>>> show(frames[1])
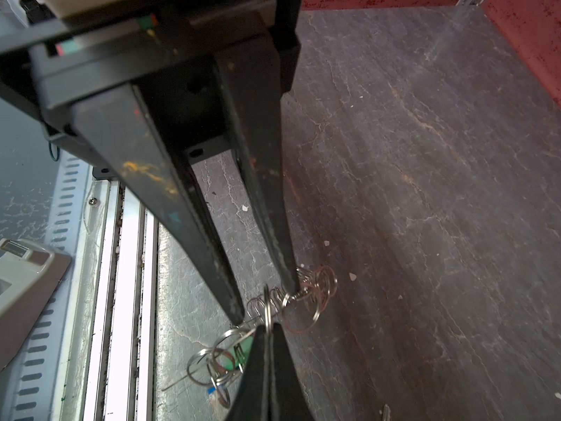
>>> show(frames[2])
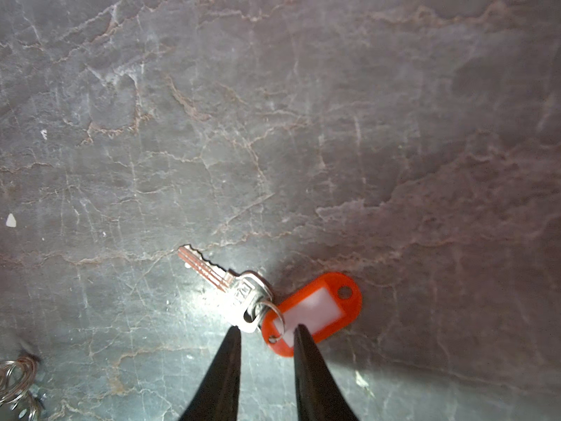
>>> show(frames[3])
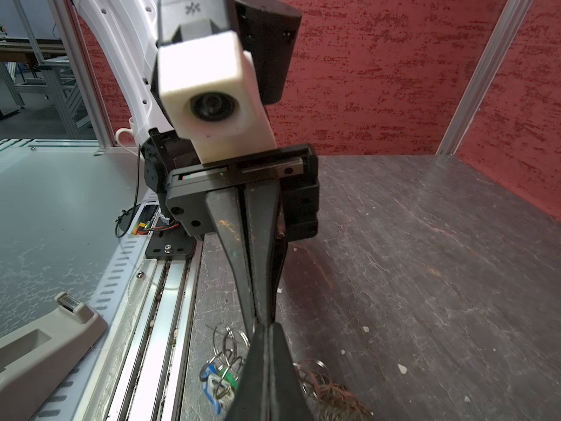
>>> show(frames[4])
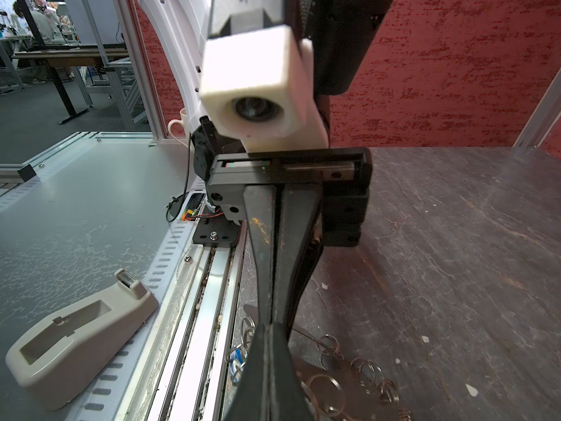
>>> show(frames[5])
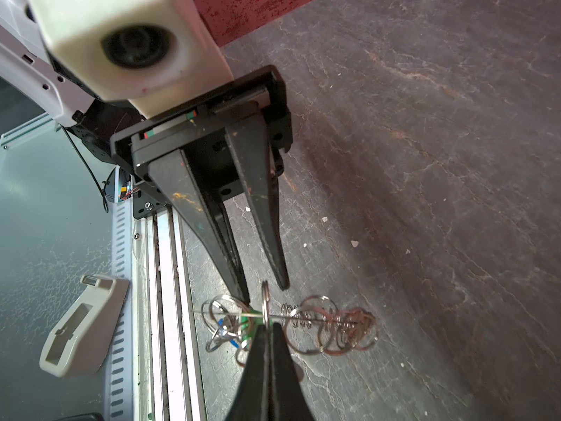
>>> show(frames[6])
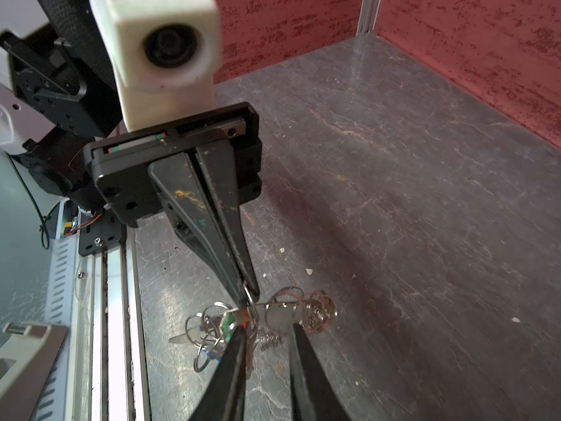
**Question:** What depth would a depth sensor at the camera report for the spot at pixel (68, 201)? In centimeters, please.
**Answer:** Approximately 41.5 centimeters

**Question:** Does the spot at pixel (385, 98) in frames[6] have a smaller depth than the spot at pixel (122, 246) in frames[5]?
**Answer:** No

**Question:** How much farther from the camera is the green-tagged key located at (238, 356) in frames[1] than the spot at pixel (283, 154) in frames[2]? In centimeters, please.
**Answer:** 13.8 centimeters

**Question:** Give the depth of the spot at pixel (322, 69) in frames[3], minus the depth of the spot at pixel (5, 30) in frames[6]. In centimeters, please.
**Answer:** 45.5 centimeters

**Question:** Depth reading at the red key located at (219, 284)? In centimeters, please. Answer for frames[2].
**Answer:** Approximately 11.8 centimeters

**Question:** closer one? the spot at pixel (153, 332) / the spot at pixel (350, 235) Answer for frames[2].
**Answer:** The spot at pixel (350, 235)

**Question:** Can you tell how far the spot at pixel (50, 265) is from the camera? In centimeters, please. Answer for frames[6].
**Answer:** Approximately 35.2 centimeters

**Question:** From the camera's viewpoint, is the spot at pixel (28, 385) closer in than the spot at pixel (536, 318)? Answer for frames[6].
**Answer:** Yes

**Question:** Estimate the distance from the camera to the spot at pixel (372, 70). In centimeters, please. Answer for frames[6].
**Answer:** Approximately 58.5 centimeters

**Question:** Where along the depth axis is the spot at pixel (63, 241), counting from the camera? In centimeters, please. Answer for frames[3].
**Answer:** Approximately 35.3 centimeters

